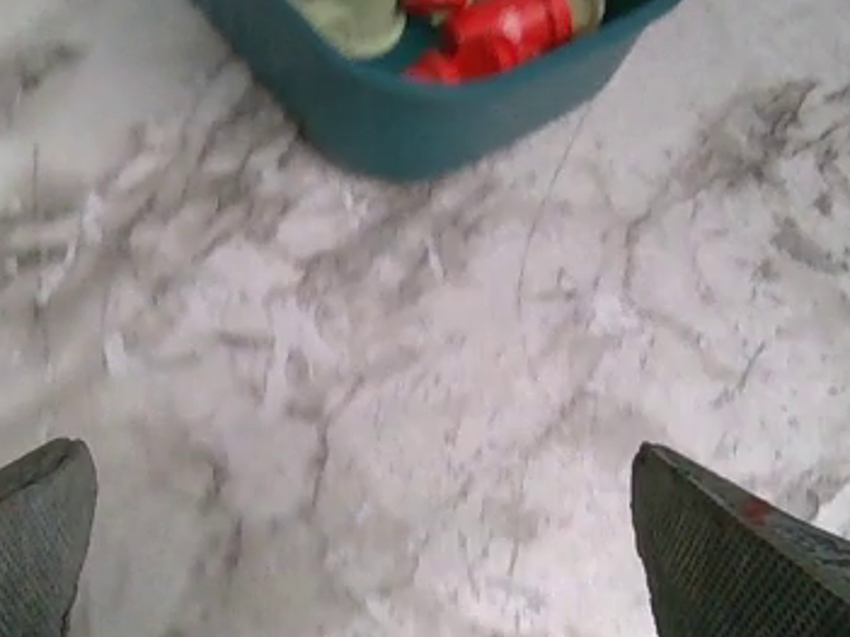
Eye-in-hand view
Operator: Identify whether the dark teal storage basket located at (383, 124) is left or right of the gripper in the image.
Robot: right
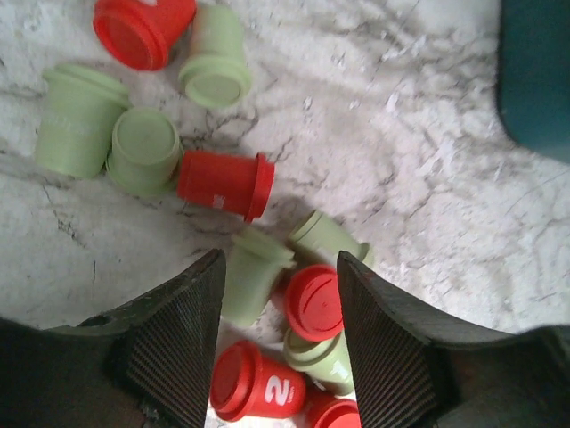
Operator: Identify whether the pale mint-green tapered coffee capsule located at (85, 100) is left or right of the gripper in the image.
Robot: left
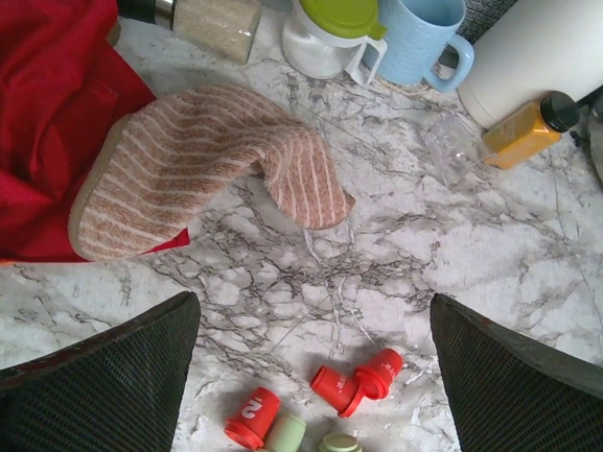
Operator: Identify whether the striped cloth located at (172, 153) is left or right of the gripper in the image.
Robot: left
